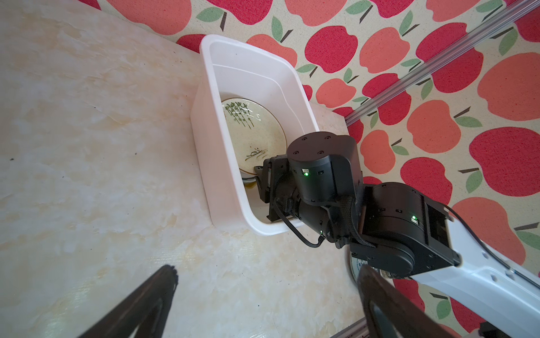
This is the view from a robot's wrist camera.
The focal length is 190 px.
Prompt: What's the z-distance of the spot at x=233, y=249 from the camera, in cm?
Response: 39.8 centimeters

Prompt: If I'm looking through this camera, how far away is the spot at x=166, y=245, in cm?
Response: 33.5 centimeters

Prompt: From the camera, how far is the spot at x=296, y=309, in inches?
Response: 16.9 inches

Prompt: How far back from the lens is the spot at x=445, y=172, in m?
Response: 0.639 meters

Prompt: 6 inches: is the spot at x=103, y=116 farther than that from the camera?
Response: yes

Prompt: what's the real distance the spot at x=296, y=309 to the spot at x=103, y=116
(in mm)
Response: 547 millimeters

